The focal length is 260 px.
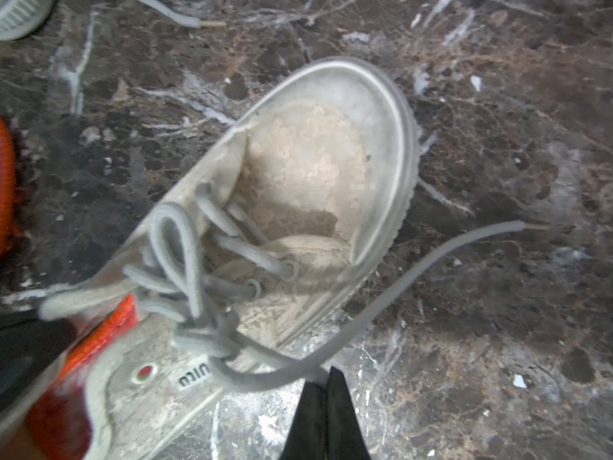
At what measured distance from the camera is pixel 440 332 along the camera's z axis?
0.142 metres

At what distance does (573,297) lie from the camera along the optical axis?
0.426ft

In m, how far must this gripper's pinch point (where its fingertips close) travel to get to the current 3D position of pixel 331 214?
0.064

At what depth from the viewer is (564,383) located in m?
0.129

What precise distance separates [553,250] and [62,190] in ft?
1.041

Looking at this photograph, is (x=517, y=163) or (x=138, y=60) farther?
(x=138, y=60)

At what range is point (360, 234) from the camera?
4.36 inches

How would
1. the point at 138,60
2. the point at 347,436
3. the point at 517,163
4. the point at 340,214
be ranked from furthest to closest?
the point at 138,60, the point at 517,163, the point at 340,214, the point at 347,436

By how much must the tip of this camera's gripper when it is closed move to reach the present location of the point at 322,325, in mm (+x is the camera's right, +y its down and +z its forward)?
(4, 1, 61)

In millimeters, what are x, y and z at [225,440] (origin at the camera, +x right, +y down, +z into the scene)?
(-51, 124, 163)

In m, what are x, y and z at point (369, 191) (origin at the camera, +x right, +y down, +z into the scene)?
(0.028, -0.015, 0.111)

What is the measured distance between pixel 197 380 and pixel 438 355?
0.125 metres

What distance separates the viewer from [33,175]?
0.200m

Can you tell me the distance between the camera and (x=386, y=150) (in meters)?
0.107

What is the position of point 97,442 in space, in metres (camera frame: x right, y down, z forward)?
(-0.075, 0.072, 0.095)

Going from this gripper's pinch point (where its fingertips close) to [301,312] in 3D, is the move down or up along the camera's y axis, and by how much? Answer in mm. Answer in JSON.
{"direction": "up", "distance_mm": 20}

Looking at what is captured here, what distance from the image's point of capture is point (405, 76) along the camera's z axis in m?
0.152

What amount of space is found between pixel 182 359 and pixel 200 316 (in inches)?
0.95

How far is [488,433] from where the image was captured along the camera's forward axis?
0.135 m

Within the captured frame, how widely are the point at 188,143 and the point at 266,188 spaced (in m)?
0.089

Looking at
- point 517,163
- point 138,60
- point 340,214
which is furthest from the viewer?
point 138,60

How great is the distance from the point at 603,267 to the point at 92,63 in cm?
34.1

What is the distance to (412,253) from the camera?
0.147 meters

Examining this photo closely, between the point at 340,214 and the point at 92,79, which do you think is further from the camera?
the point at 92,79

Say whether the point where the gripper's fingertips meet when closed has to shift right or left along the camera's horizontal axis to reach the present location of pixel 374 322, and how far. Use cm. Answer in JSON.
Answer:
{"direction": "right", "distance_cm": 3.4}

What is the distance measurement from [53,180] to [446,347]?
284 millimetres
